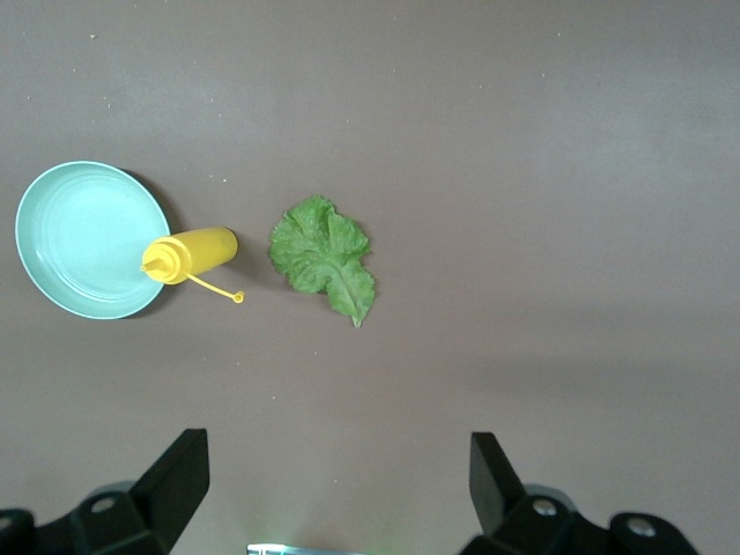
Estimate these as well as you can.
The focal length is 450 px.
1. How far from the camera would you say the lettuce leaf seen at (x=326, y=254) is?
0.556 m
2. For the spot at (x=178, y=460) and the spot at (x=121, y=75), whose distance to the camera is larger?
The spot at (x=121, y=75)
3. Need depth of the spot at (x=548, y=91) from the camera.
0.517 m
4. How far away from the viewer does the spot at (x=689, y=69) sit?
0.505 m
